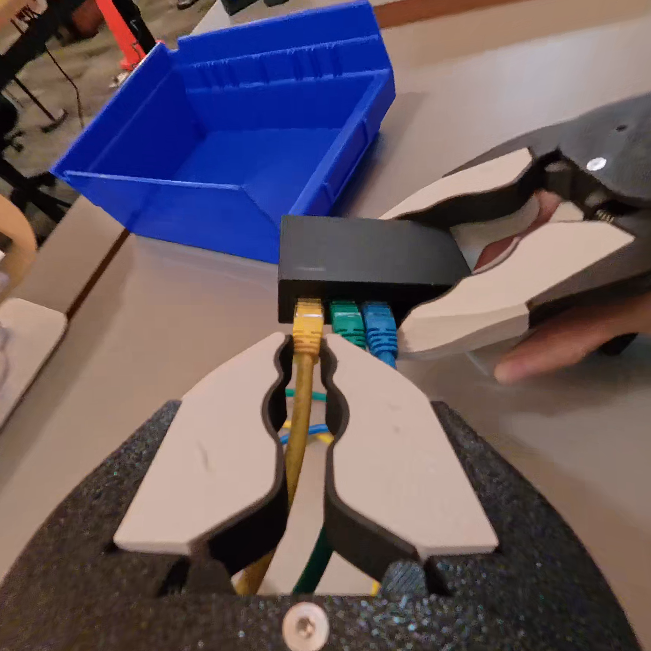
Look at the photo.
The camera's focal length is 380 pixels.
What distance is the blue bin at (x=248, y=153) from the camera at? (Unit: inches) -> 19.2 inches.
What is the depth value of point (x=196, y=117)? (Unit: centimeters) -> 53.2 centimeters.
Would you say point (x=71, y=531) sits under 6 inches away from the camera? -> Yep.
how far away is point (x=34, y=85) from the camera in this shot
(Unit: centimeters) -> 380.1 centimeters.
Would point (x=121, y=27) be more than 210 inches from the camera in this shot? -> Nope.
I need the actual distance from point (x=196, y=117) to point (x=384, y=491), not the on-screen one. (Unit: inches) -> 22.9 inches.
